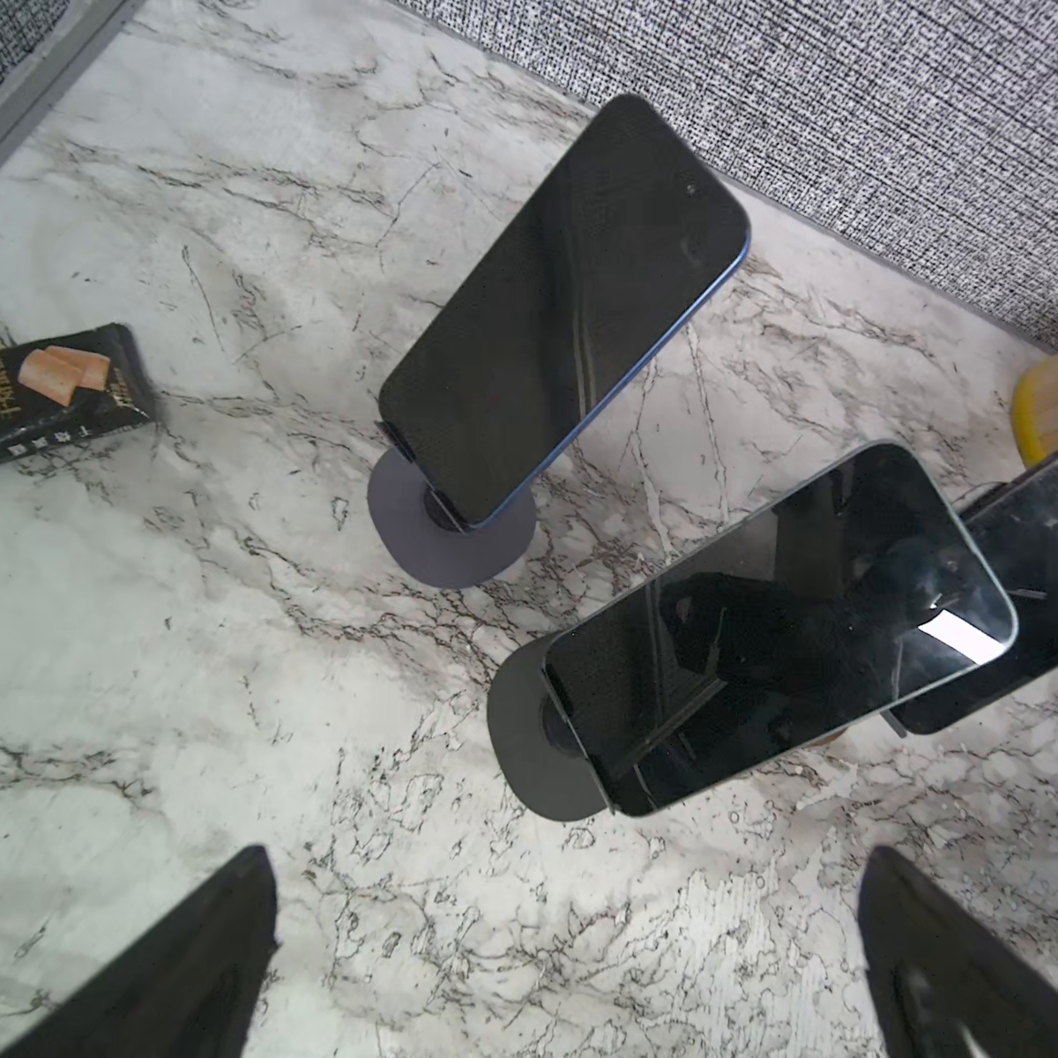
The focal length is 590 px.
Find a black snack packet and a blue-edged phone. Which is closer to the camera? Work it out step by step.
Black snack packet: at (37, 398), depth ≈ 24.1 cm
Blue-edged phone: at (562, 310), depth ≈ 21.3 cm
Depths: 21.3 < 24.1
Answer: blue-edged phone
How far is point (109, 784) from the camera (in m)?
0.227
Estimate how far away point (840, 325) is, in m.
0.436
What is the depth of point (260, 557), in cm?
26.8
